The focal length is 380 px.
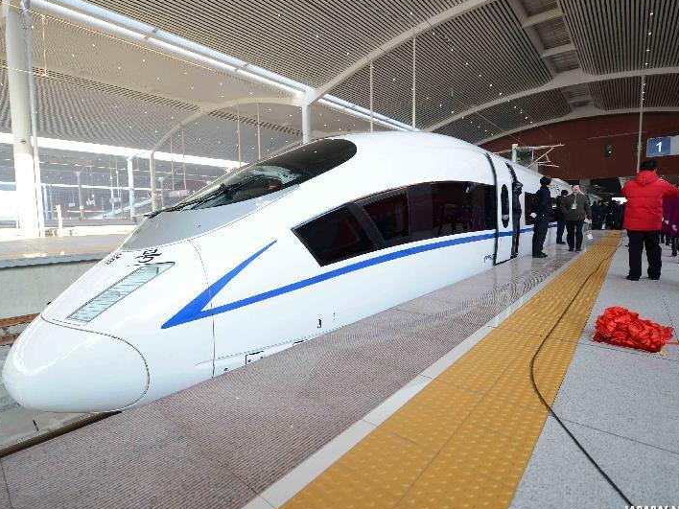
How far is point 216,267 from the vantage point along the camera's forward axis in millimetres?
2246

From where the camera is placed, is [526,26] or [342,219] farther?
[526,26]

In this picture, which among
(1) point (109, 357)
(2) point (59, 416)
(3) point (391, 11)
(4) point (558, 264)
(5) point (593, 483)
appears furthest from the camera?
(3) point (391, 11)

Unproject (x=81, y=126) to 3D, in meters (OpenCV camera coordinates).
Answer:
(-16.14, -8.07, 23.49)

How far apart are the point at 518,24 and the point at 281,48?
1007 centimetres

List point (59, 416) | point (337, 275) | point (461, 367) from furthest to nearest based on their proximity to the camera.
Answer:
point (59, 416) → point (337, 275) → point (461, 367)

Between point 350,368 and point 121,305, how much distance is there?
1340 millimetres

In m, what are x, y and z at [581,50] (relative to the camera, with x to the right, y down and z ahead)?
(11.36, -9.58, 17.36)

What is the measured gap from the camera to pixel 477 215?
189 inches

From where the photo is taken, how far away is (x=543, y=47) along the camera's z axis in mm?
18122

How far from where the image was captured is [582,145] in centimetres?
2737

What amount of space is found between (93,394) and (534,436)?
6.74ft

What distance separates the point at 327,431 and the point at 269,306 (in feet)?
3.08

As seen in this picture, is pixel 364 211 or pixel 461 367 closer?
pixel 461 367

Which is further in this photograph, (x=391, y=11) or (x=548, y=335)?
(x=391, y=11)

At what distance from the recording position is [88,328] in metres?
1.91

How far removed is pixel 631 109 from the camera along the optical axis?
81.2 ft

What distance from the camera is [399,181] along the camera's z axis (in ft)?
11.2

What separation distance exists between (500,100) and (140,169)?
2927cm

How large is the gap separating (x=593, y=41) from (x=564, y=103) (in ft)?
31.3

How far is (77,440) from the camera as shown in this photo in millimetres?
1792

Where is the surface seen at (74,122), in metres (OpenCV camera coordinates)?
(-16.11, -8.06, 22.78)

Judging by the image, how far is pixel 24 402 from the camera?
1847 millimetres
